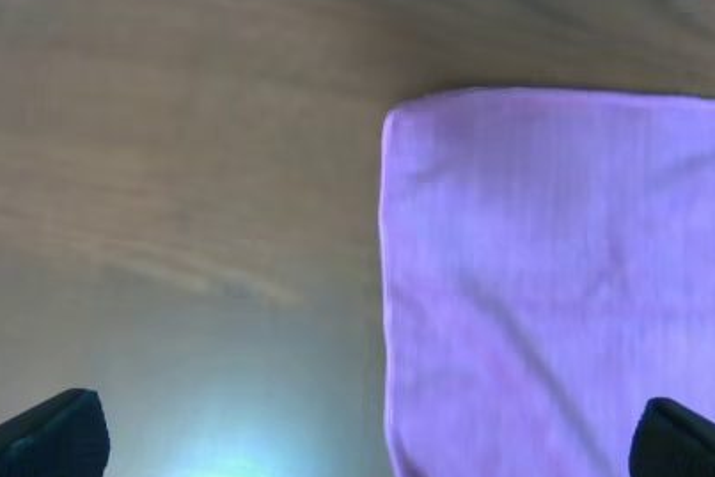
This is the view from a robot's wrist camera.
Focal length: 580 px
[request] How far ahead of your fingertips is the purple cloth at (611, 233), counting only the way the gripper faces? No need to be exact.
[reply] Approx. 26 cm
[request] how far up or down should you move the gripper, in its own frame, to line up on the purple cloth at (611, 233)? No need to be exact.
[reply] Down: 10 cm
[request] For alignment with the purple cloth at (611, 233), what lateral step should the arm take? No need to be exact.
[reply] Right: 16 cm
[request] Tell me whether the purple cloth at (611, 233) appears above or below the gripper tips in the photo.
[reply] Above
